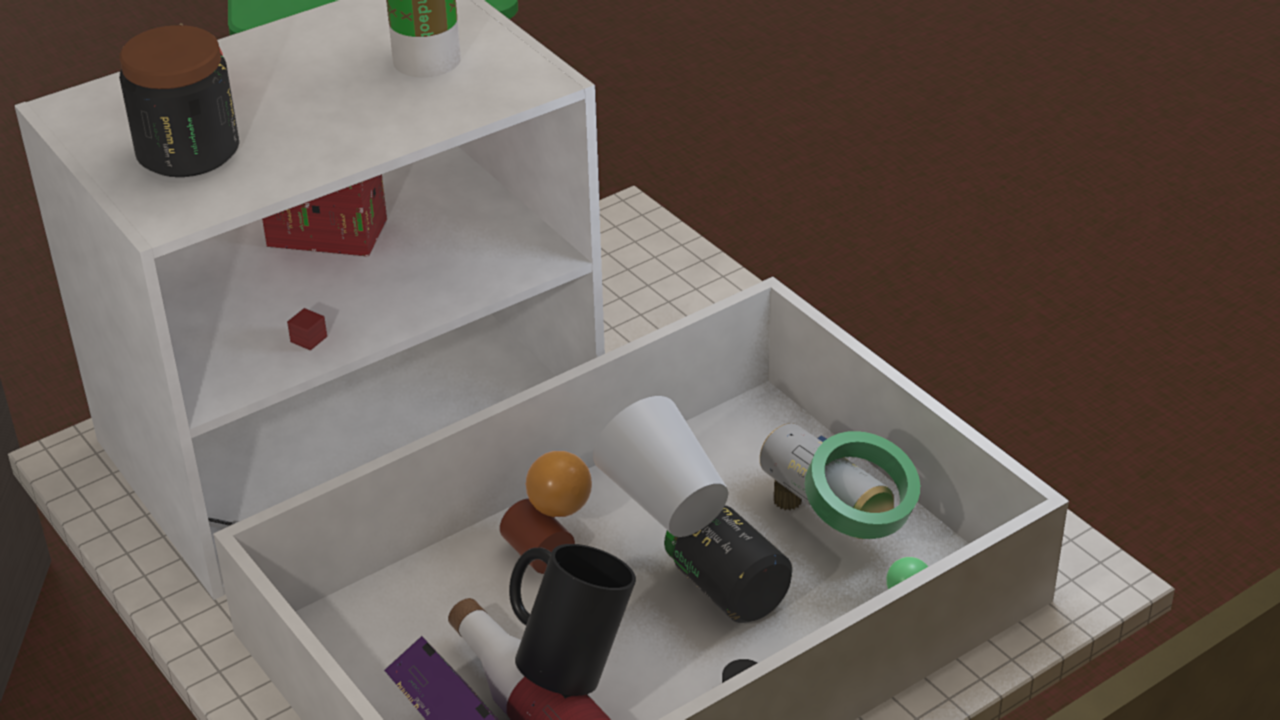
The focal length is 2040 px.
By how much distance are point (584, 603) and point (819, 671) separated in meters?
0.196

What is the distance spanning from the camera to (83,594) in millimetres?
2777

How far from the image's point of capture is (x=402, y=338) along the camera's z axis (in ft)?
5.871

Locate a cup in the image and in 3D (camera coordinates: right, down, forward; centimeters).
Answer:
(661, 465), at (1.8, 9.0, 173.7)

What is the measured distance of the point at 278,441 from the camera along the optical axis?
1.969 meters

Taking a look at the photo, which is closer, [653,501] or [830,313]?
[653,501]

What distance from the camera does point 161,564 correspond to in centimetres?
185.3

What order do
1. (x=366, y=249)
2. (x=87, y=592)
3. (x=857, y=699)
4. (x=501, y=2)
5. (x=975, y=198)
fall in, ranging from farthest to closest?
(x=975, y=198) > (x=501, y=2) > (x=87, y=592) > (x=366, y=249) > (x=857, y=699)

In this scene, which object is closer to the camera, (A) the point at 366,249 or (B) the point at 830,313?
(A) the point at 366,249

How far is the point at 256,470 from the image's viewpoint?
6.354 ft

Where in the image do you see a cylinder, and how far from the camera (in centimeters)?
(532, 531), 181.1 centimeters

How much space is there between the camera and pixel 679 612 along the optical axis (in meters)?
1.790

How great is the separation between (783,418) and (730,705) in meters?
0.477

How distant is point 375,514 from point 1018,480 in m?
0.562

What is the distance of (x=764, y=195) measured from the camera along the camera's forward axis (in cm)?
349.6

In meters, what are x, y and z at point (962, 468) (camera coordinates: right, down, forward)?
(0.287, 0.097, 1.812)

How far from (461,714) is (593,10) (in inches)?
102.89

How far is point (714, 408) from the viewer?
200.5 centimetres

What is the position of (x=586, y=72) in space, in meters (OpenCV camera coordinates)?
(-0.101, -0.540, 3.827)
